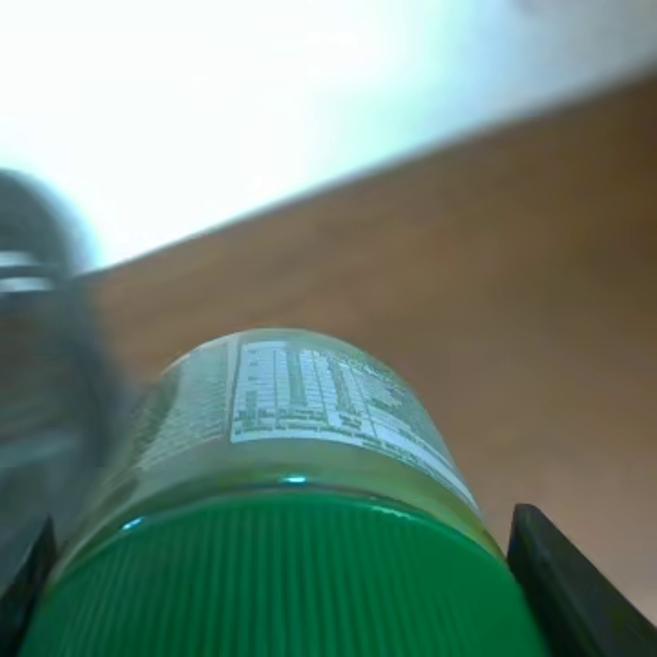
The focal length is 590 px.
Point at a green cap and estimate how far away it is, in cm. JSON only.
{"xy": [312, 572], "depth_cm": 6.0}
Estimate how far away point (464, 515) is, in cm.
8.0
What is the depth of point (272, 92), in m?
0.46
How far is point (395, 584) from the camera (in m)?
0.06
